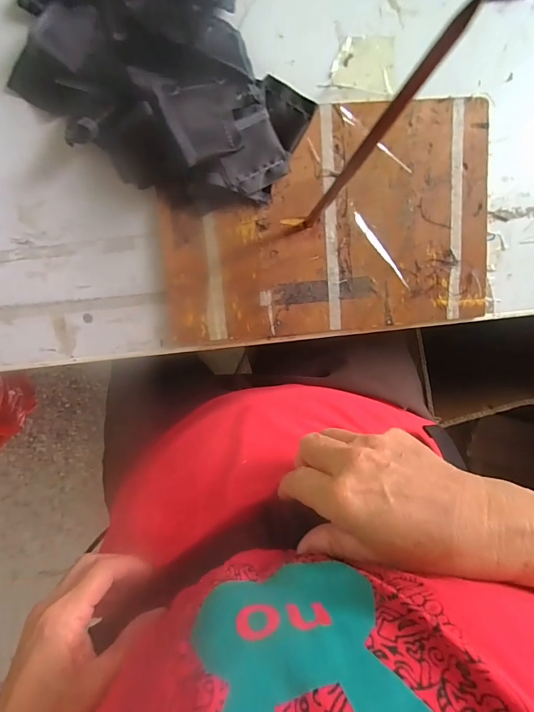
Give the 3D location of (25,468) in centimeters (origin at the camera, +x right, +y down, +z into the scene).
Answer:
(-69.4, 32.3, 112.4)

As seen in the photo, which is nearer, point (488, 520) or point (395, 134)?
point (488, 520)

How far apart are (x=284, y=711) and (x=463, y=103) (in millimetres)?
401

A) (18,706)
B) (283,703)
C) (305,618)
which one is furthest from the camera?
(18,706)

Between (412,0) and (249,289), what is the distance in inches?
10.24

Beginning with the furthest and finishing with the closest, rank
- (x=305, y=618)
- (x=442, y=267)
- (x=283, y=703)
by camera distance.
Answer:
1. (x=442, y=267)
2. (x=305, y=618)
3. (x=283, y=703)

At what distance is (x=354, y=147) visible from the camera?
310 mm

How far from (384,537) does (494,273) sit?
269mm

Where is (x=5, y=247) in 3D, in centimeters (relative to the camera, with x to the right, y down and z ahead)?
(-20.9, -8.6, 31.3)

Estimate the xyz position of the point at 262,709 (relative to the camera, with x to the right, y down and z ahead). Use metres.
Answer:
(-0.002, 0.130, 0.143)

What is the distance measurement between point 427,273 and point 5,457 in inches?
47.64

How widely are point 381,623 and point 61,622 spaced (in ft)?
0.602

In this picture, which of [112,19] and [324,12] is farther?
[324,12]

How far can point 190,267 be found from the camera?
317 millimetres

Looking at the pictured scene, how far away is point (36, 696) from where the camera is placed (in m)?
0.211

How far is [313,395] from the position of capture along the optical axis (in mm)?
352

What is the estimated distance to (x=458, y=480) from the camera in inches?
8.03

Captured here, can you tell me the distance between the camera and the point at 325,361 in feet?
1.340

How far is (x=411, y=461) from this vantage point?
0.701ft

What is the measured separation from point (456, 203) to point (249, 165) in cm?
17.5

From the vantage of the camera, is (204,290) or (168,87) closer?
(168,87)

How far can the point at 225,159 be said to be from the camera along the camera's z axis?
0.919ft

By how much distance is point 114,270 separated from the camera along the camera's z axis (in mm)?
323
